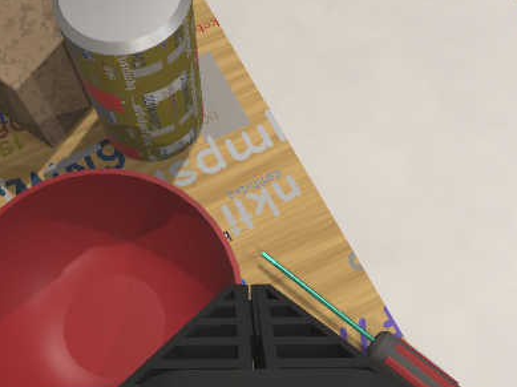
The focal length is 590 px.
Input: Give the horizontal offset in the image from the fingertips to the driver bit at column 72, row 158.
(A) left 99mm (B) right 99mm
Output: A
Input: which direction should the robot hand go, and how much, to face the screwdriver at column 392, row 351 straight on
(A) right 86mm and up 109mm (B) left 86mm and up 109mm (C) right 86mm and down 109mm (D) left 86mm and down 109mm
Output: C
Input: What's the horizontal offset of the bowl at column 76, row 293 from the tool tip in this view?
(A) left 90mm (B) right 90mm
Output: A
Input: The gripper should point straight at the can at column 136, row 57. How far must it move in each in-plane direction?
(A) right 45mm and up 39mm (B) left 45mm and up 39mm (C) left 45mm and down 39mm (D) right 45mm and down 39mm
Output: B
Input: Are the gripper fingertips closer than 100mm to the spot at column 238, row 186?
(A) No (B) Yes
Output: A
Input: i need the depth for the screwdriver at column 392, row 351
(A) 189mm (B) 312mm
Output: B
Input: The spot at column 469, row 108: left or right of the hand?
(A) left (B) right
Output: B
